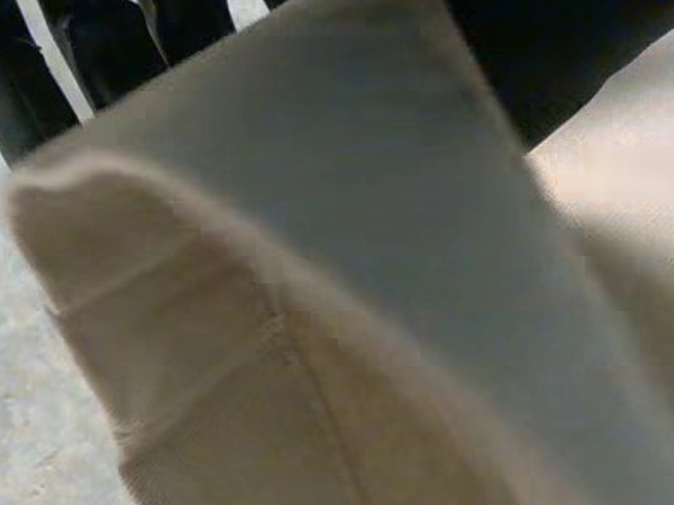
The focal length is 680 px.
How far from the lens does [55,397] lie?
1.957 ft

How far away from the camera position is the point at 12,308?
580 mm

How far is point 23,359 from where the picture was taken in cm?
58.3

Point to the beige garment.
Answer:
(395, 332)

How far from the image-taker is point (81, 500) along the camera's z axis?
1.980 feet

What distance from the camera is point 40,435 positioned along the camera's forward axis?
0.588 m
